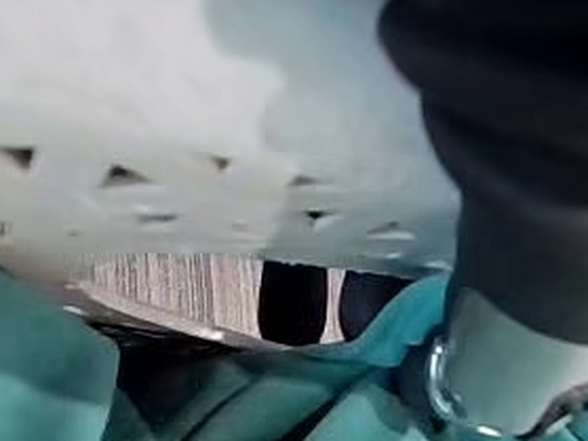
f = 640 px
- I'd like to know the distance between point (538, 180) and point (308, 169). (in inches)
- roughly 1.6 inches
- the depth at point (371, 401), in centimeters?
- roughly 11.5 centimeters
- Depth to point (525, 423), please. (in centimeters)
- roughly 9.7 centimeters
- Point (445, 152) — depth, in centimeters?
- roughly 7.5 centimeters
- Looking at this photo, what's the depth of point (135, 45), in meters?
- roughly 0.077 meters
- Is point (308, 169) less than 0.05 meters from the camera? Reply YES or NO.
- NO
